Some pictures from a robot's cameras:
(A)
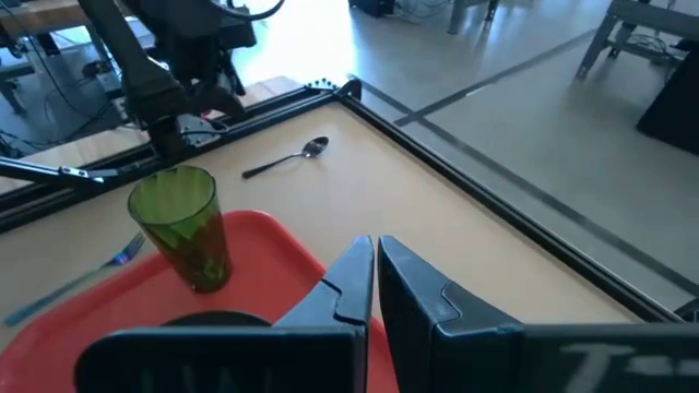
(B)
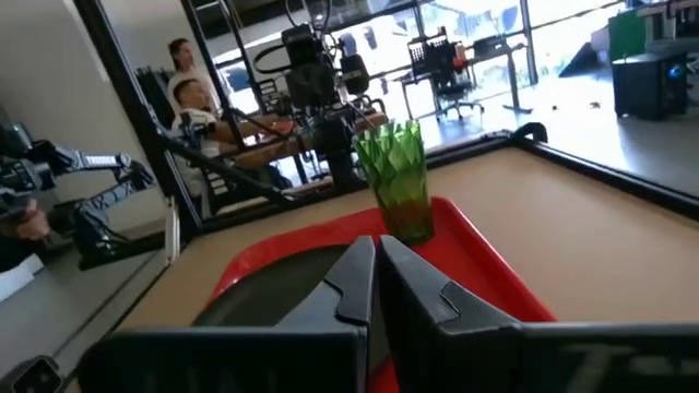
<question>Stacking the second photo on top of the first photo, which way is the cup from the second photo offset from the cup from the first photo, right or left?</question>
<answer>Right.</answer>
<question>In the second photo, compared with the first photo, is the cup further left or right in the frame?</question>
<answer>Right.</answer>
